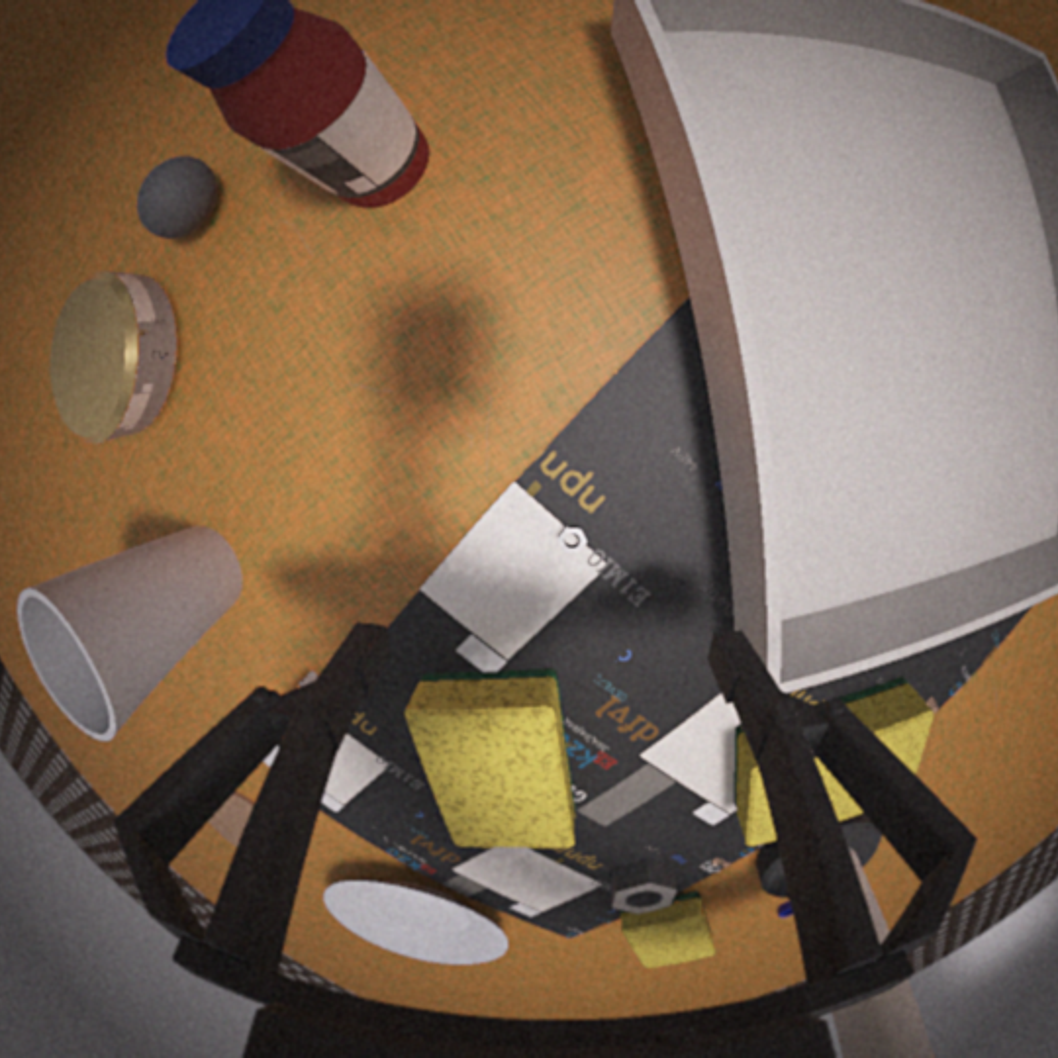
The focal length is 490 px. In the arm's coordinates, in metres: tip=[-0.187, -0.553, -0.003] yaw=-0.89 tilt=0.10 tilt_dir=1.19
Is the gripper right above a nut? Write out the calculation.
Nut: pixel (573, 547)
Where the gripper would land: (557, 565)
Error right in the picture ≈ 0.005 m
Error up in the picture ≈ 0.010 m
Picture right, in the arm's axes = (cos(yaw), sin(yaw)) = (cos(-0.89), sin(-0.89)) = (0.629, -0.777)
Picture up, in the arm's axes = (-sin(yaw), cos(yaw)) = (0.777, 0.629)
Move = error right × picture right + error up × picture up = 0.005 × (0.629, -0.777) + 0.010 × (0.777, 0.629) = (0.011, 0.002) m
Goal = tip + move = (-0.187, -0.553) + (0.011, 0.002) = (-0.176, -0.551) m
Distance to move = √(0.011² + 0.002²) = 0.011 m
Lined up (within 0.02 m)? 0.011 < 0.02, so yes
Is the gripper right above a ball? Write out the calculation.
Ball: pixel (177, 196)
Where the gripper would land: (557, 565)
Error right in the picture ≈ -0.160 m
Error up in the picture ≈ 0.163 m
Picture right, in the arm's axes = (cos(yaw), sin(yaw)) = (cos(-0.89), sin(-0.89)) = (0.629, -0.777)
Picture up, in the arm's axes = (-sin(yaw), cos(yaw)) = (0.777, 0.629)
Move = error right × picture right + error up × picture up = -0.160 × (0.629, -0.777) + 0.163 × (0.777, 0.629) = (0.026, 0.227) m
Goal = tip + move = (-0.187, -0.553) + (0.026, 0.227) = (-0.161, -0.326) m
Distance to move = √(0.026² + 0.227²) = 0.228 m
Lined up (within 0.02 m)? 0.228 ≥ 0.02, so no
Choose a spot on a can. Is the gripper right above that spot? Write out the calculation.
Can: pixel (112, 355)
Where the gripper would land: (557, 565)
Error right in the picture ≈ -0.199 m
Error up in the picture ≈ 0.099 m
Picture right, in the arm's axes = (cos(yaw), sin(yaw)) = (cos(-0.89), sin(-0.89)) = (0.629, -0.777)
Picture up, in the arm's axes = (-sin(yaw), cos(yaw)) = (0.777, 0.629)
Move = error right × picture right + error up × picture up = -0.199 × (0.629, -0.777) + 0.099 × (0.777, 0.629) = (-0.048, 0.217) m
Goal = tip + move = (-0.187, -0.553) + (-0.048, 0.217) = (-0.235, -0.336) m
Distance to move = √((-0.048)² + 0.217²) = 0.222 m
Lined up (within 0.02 m)? 0.222 ≥ 0.02, so no
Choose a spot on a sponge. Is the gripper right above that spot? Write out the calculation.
Sponge: pixel (496, 757)
Where the gripper would land: (557, 565)
Error right in the picture ≈ -0.024 m
Error up in the picture ≈ -0.079 m
Picture right, in the arm's axes = (cos(yaw), sin(yaw)) = (cos(-0.89), sin(-0.89)) = (0.629, -0.777)
Picture up, in the arm's axes = (-sin(yaw), cos(yaw)) = (0.777, 0.629)
Move = error right × picture right + error up × picture up = -0.024 × (0.629, -0.777) + (-0.079) × (0.777, 0.629) = (-0.076, -0.031) m
Goal = tip + move = (-0.187, -0.553) + (-0.076, -0.031) = (-0.263, -0.584) m
Distance to move = √((-0.076)² + (-0.031)²) = 0.082 m
Lined up (within 0.02 m)? 0.082 ≥ 0.02, so no
